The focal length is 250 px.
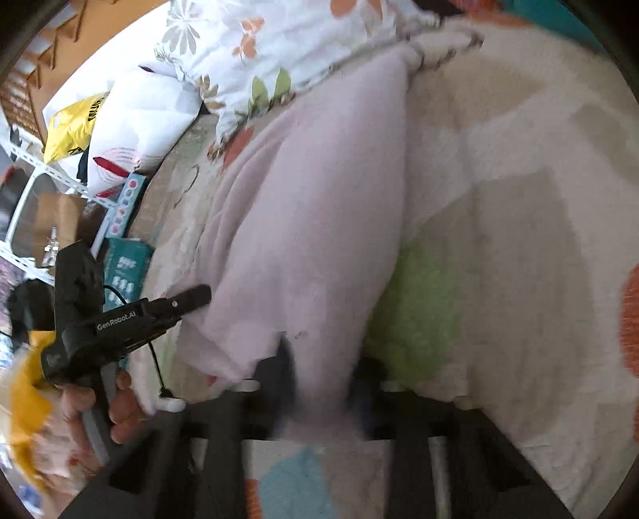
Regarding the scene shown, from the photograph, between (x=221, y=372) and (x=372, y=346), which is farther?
(x=221, y=372)

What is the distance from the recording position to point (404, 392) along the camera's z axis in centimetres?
7.5

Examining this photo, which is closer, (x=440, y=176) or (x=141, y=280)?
(x=440, y=176)

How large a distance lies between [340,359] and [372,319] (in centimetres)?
2.4

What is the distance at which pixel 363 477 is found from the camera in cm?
7.9

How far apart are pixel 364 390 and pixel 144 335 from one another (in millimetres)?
173

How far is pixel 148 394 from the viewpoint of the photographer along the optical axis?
0.913 feet

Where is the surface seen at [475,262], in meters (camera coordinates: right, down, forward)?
(0.067, -0.005, 0.087)

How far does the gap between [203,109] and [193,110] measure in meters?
0.032

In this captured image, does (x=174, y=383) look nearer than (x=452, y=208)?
No

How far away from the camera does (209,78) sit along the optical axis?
30.7cm

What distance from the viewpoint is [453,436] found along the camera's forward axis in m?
0.055

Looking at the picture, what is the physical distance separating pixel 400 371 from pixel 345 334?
0.093ft

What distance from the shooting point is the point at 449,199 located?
0.102m

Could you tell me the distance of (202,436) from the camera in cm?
6.4

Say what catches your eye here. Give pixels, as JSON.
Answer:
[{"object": "yellow bag", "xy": [75, 123]}]

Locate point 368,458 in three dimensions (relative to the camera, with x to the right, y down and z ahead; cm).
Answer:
(2.3, 7.9, 8.3)

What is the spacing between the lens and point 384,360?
98mm
